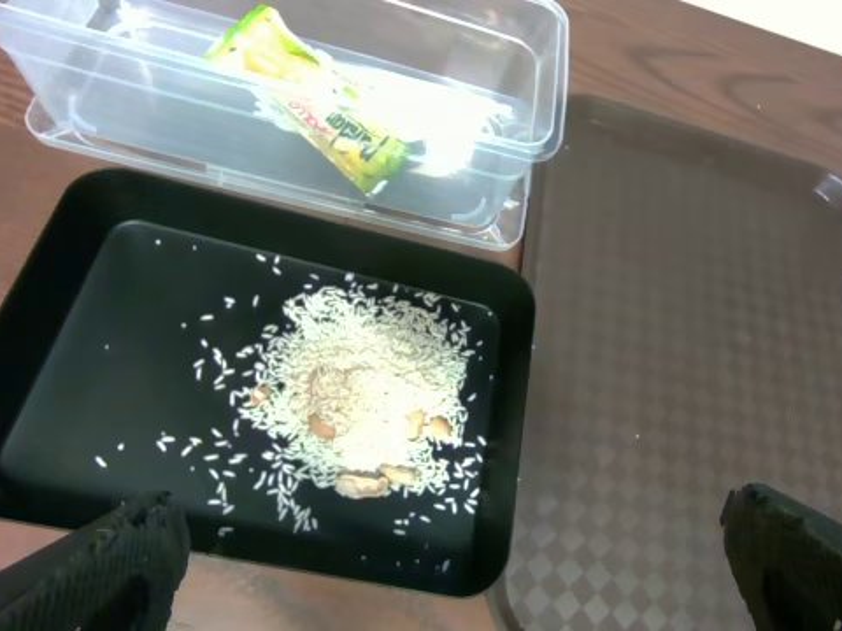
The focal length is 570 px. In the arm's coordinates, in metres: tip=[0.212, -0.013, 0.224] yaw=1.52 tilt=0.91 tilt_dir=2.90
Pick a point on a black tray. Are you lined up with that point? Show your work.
Black tray: at (79, 384)
Where the gripper would land if it went straight down: (344, 556)
Error right in the picture ≈ -0.147 m
Error up in the picture ≈ 0.083 m
Picture right, in the arm's axes = (cos(yaw), sin(yaw)) = (cos(1.52), sin(1.52)) = (0.051, 0.999)
Picture up, in the arm's axes = (-sin(yaw), cos(yaw)) = (-0.999, 0.051)
Move = error right × picture right + error up × picture up = -0.147 × (0.051, 0.999) + 0.083 × (-0.999, 0.051) = (-0.090, -0.143) m
Target = tip + move = (0.212, -0.013) + (-0.090, -0.143) = (0.122, -0.156) m
Distance to move = √((-0.090)² + (-0.143)²) = 0.169 m
Lined up (within 0.02 m)? 0.169 ≥ 0.02, so no
